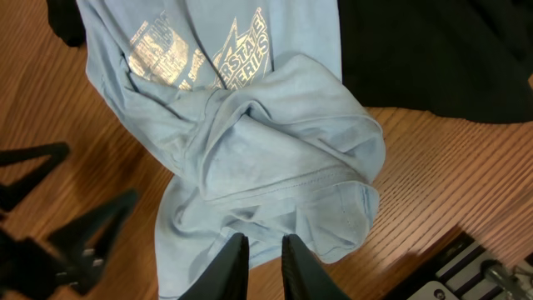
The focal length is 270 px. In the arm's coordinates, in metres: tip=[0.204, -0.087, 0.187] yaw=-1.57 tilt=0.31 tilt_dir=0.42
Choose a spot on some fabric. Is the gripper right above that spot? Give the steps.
Fabric: at (217, 83)
Spot straight below the gripper: (287, 162)
Error right in the image ≈ -0.073 m
Error up in the image ≈ 0.073 m
Image right, in the arm's axes = (cos(yaw), sin(yaw)) = (cos(-1.57), sin(-1.57)) = (0.001, -1.000)
Image up, in the arm's axes = (-sin(yaw), cos(yaw)) = (1.000, 0.001)
Move = error right × image right + error up × image up = -0.073 × (0.001, -1.000) + 0.073 × (1.000, 0.001) = (0.073, 0.073) m
Goal = tip + move = (0.204, -0.087) + (0.073, 0.073) = (0.277, -0.014) m
Length of the move = √(0.073² + 0.073²) = 0.103 m
Lined up (within 0.02 m)? 0.103 ≥ 0.02, so no
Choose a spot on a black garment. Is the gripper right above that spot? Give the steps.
Black garment: at (437, 52)
Spot straight below the gripper: (287, 162)
Error right in the image ≈ 0.127 m
Error up in the image ≈ 0.097 m
Image right, in the arm's axes = (cos(yaw), sin(yaw)) = (cos(-1.57), sin(-1.57)) = (0.001, -1.000)
Image up, in the arm's axes = (-sin(yaw), cos(yaw)) = (1.000, 0.001)
Move = error right × image right + error up × image up = 0.127 × (0.001, -1.000) + 0.097 × (1.000, 0.001) = (0.097, -0.127) m
Goal = tip + move = (0.204, -0.087) + (0.097, -0.127) = (0.301, -0.214) m
Length of the move = √(0.097² + (-0.127)²) = 0.160 m
Lined up (within 0.02 m)? 0.160 ≥ 0.02, so no
